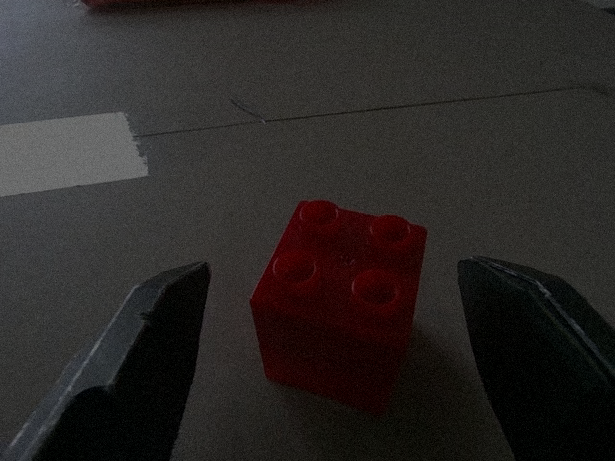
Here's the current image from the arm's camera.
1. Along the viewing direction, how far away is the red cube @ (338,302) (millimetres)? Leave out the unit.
82
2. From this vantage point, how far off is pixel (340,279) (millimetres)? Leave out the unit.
86
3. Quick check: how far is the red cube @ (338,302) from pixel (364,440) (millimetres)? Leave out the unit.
41
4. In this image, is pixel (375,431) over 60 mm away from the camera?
yes
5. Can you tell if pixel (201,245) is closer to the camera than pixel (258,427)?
no
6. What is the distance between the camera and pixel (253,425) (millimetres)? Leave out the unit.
97
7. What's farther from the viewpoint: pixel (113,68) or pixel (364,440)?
pixel (113,68)
